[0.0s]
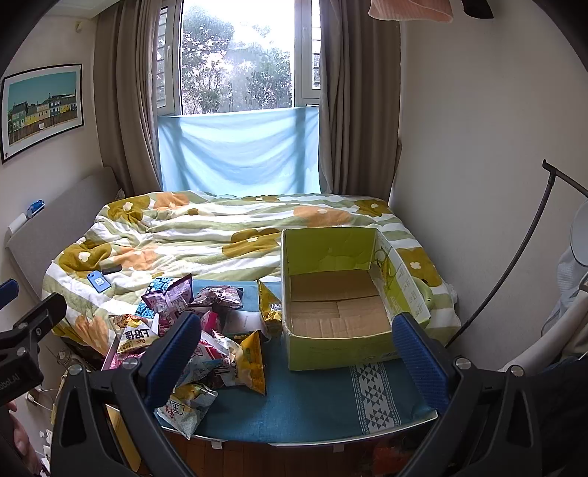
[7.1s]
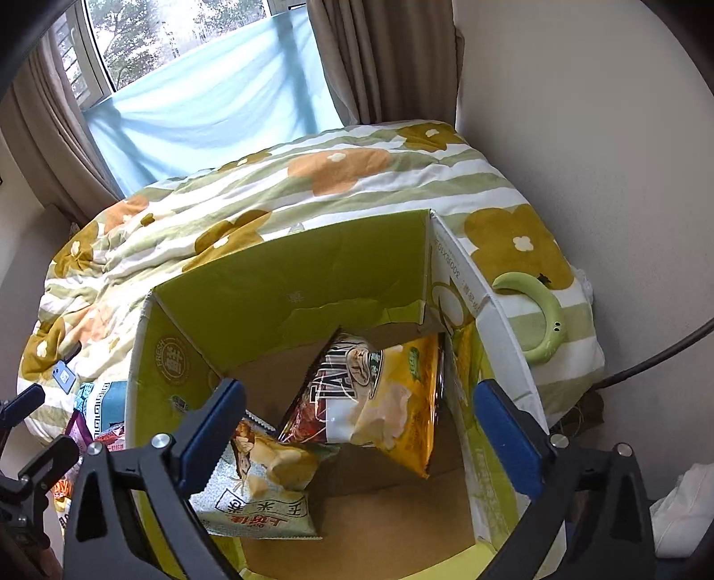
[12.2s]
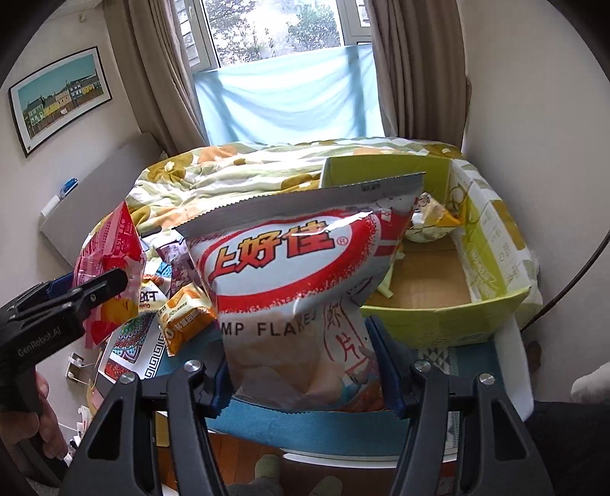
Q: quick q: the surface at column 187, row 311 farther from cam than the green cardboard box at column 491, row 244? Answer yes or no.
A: Yes.
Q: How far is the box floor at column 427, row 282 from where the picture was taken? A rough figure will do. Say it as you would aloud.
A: Thirty-one centimetres.
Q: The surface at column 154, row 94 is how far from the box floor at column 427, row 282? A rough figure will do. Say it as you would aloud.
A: One hundred seventy-eight centimetres.
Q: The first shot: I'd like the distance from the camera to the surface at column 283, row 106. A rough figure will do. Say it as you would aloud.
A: One hundred forty-three centimetres.
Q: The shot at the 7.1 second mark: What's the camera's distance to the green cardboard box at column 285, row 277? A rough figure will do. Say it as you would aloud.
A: Twenty-one centimetres.
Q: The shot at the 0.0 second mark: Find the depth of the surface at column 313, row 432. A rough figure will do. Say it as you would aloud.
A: Twenty-six centimetres.
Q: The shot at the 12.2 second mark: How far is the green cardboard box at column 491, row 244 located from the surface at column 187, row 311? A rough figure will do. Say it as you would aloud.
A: Forty-four centimetres.
